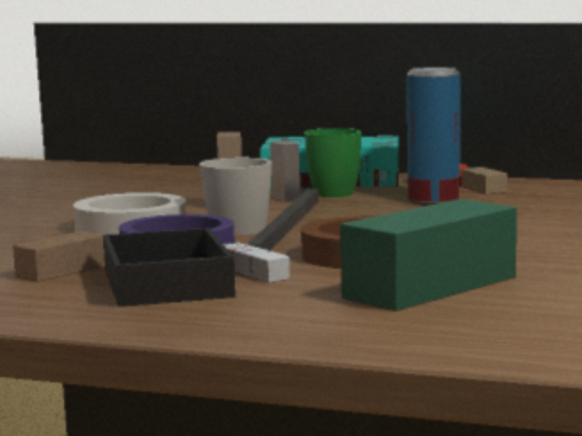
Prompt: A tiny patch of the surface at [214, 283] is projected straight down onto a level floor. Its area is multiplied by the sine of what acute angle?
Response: Around 0°.

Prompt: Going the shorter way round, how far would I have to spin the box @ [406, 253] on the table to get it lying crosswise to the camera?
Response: Around 42°.

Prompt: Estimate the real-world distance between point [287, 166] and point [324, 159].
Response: Around 1.6 in.

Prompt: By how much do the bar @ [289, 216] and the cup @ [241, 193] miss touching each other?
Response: Around 0.4 in.

